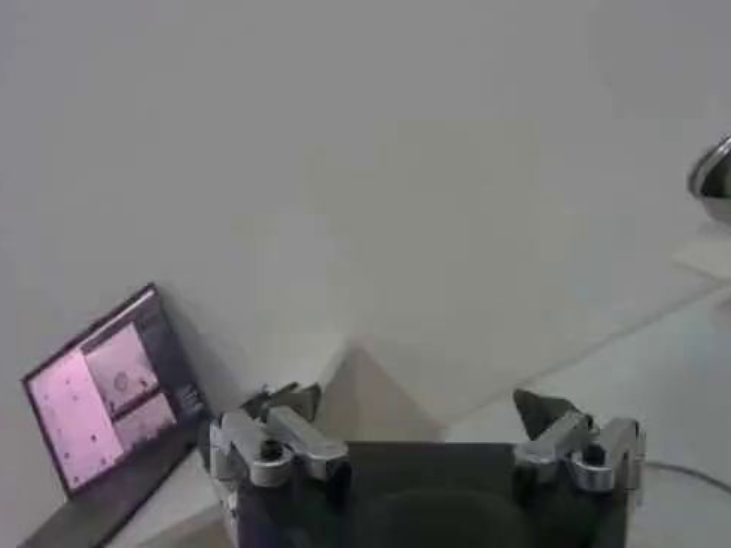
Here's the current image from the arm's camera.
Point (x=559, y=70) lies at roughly 60.3 cm from the camera.
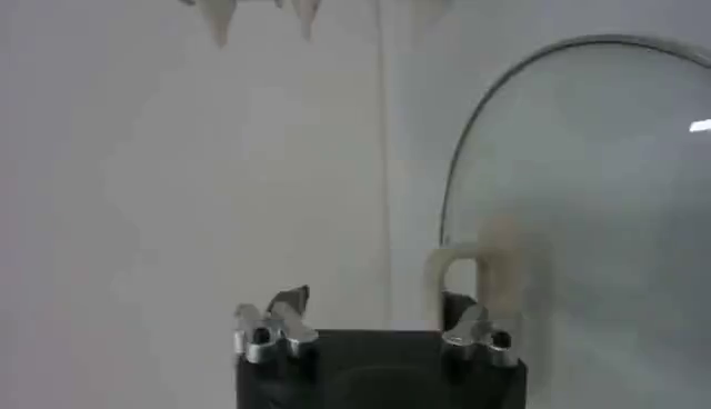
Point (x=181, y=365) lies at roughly 56.0 cm from the camera.
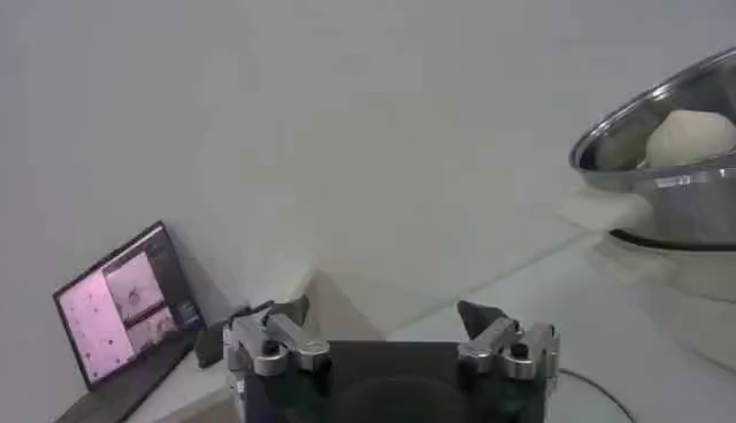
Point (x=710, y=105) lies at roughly 42.8 cm from the camera.
